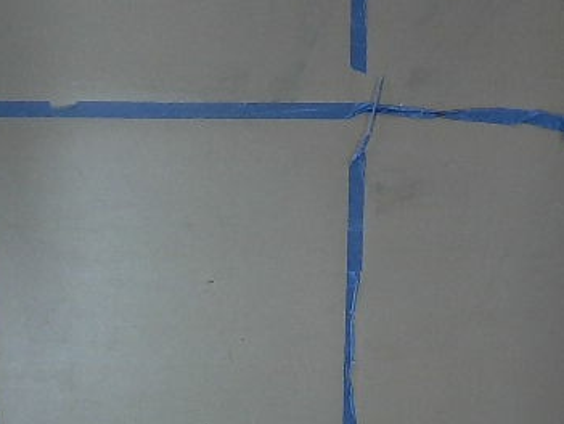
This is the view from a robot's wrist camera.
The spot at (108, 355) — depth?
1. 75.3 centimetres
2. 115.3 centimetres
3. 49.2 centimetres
3
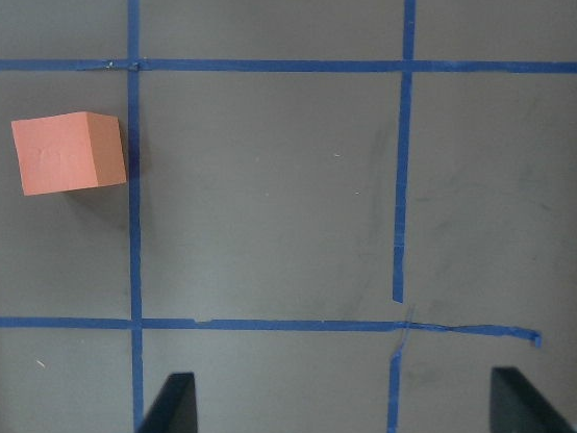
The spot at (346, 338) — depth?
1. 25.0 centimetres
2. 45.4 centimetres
2
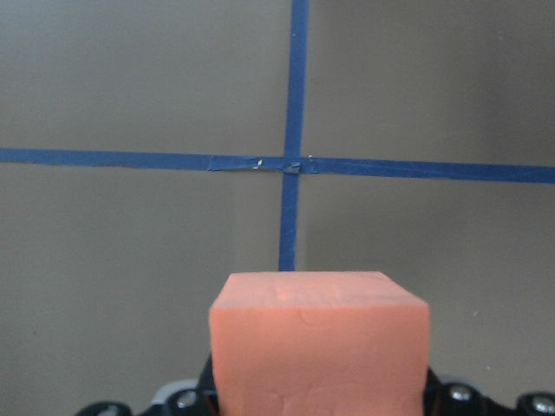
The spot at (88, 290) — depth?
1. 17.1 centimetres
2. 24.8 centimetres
2
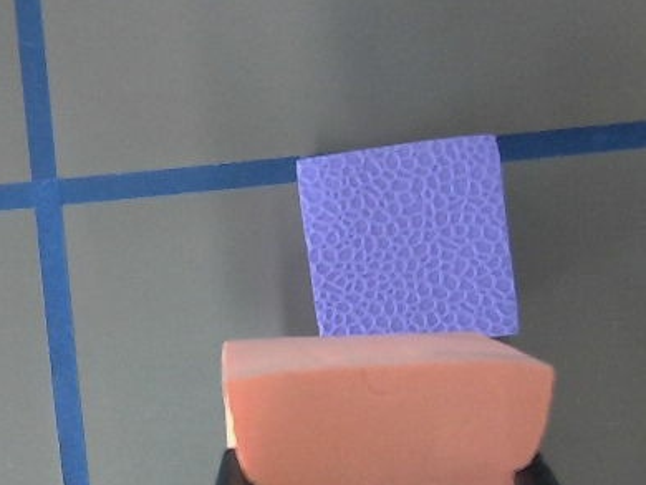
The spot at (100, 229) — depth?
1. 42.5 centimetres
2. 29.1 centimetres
2
